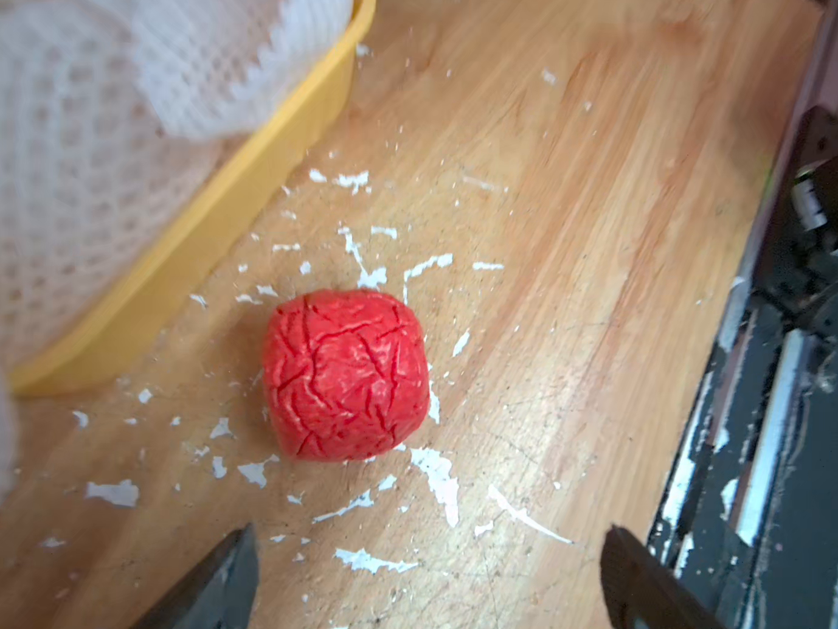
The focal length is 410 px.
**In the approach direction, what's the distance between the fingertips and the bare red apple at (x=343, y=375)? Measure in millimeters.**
52 mm

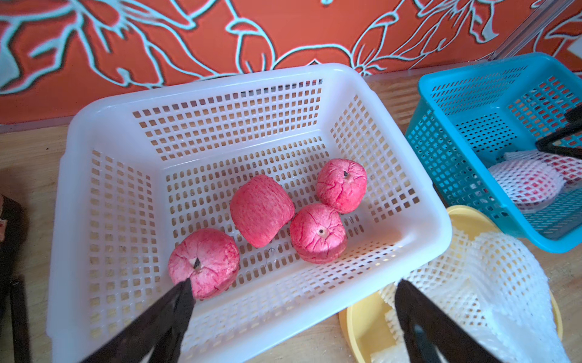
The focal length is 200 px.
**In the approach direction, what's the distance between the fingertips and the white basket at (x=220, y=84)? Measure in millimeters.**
214 mm

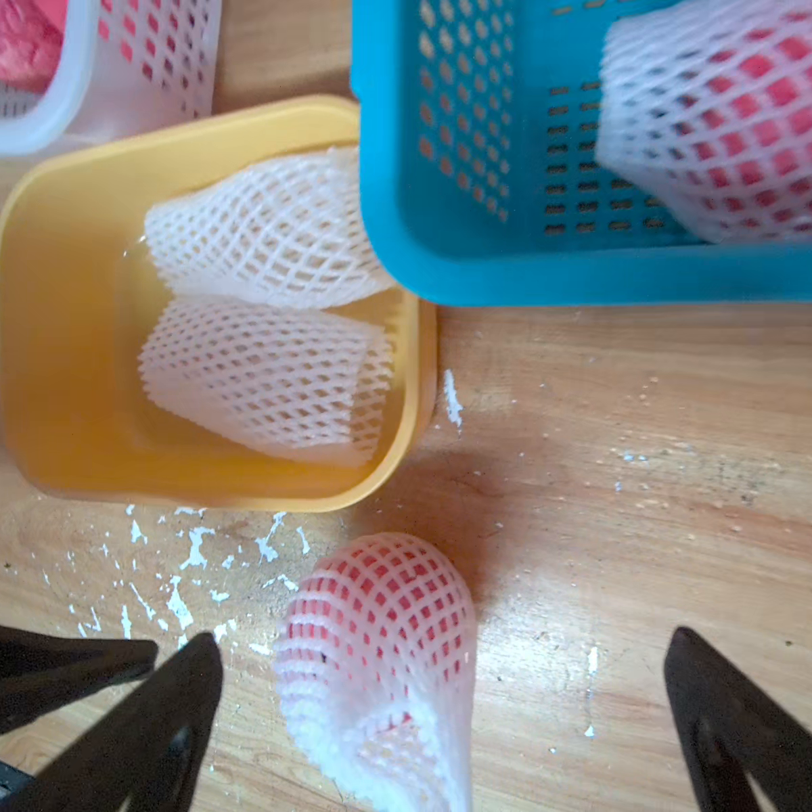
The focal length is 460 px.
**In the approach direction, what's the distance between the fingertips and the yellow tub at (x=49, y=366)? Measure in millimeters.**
182 mm

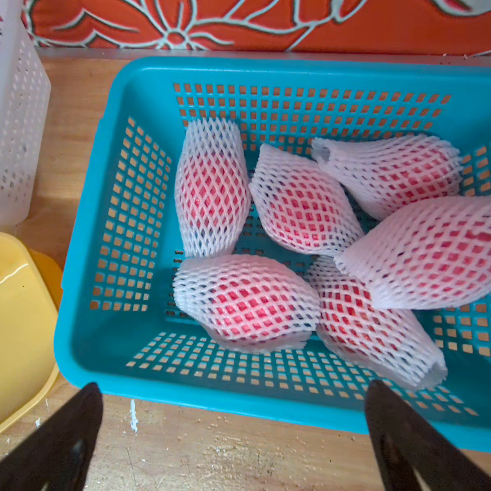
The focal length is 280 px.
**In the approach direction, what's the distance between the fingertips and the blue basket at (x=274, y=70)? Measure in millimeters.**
213 mm

